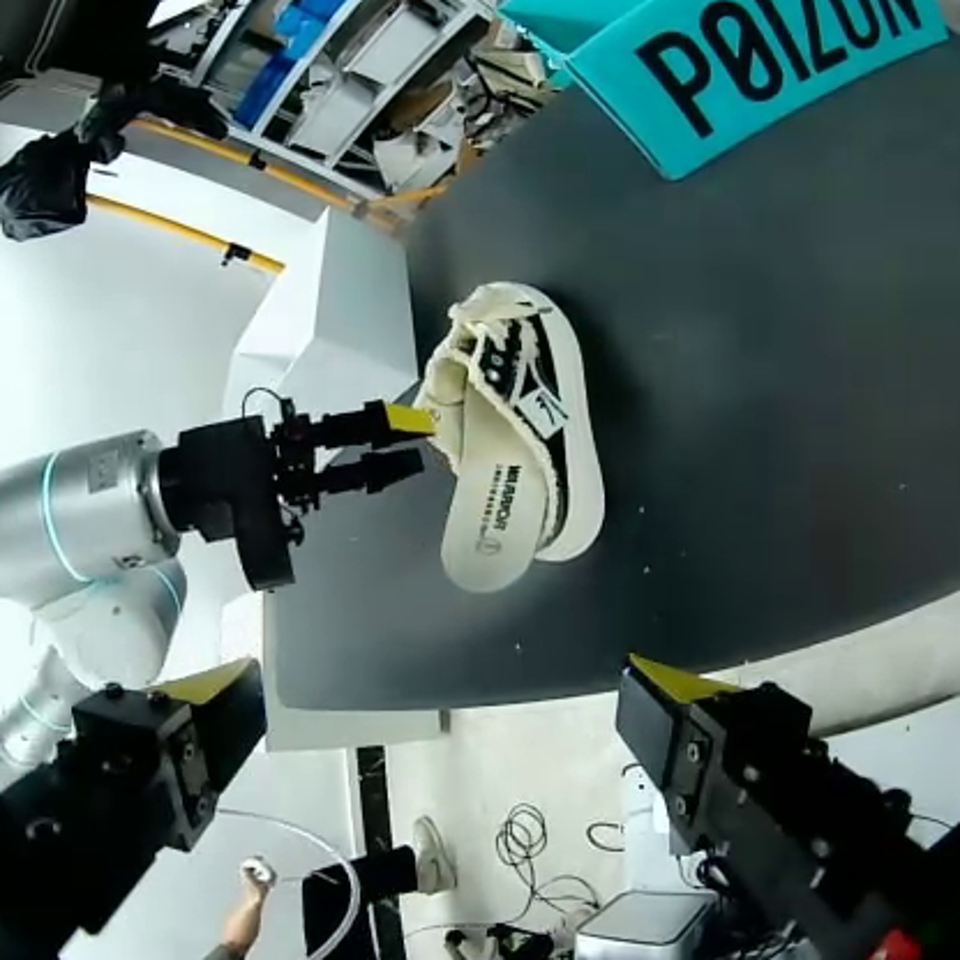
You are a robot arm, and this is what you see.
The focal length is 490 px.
1. If a torch held at the camera lights two identical objects, which ends up lit more weakly, the shoe at (x=432, y=859) or the sneaker at (x=511, y=349)?
The shoe
2. Looking from the bottom of the picture upward, is the sneaker at (x=511, y=349) seen earlier than the insole at (x=495, y=525)?
No
